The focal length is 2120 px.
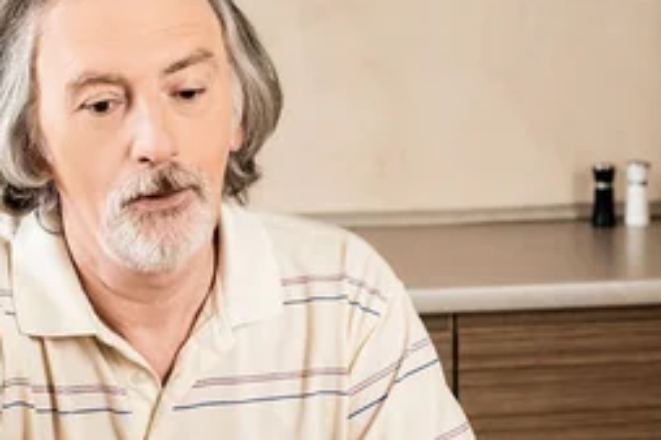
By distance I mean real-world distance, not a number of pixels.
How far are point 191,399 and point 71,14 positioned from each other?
42 centimetres

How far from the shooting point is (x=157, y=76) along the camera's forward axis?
2.19 metres

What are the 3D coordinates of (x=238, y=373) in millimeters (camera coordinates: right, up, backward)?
(-98, -162, -2244)

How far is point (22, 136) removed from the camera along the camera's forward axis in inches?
90.3

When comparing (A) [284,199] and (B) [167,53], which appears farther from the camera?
(A) [284,199]

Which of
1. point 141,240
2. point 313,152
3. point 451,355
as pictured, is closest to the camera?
point 141,240

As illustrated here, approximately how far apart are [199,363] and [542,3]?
1670 mm

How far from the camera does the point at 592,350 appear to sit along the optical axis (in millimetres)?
3172

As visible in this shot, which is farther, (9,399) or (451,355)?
(451,355)

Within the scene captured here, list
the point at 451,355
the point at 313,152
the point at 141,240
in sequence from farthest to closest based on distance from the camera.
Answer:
the point at 313,152 > the point at 451,355 > the point at 141,240

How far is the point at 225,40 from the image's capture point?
2276mm

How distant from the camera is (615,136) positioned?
12.4 ft

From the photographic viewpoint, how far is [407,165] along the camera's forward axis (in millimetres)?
3740

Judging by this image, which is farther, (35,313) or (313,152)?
(313,152)

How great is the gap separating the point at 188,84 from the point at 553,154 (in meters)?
1.65

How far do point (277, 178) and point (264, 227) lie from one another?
4.52 ft

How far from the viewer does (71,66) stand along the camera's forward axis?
7.25 ft

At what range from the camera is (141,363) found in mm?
2203

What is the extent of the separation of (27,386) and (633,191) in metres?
1.70

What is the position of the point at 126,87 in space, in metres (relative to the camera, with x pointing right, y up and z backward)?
(-0.21, 0.14, -2.19)

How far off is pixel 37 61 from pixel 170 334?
319 mm

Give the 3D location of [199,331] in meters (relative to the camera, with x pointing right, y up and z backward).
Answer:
(-0.14, -0.12, -2.24)

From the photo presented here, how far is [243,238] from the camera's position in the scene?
230cm
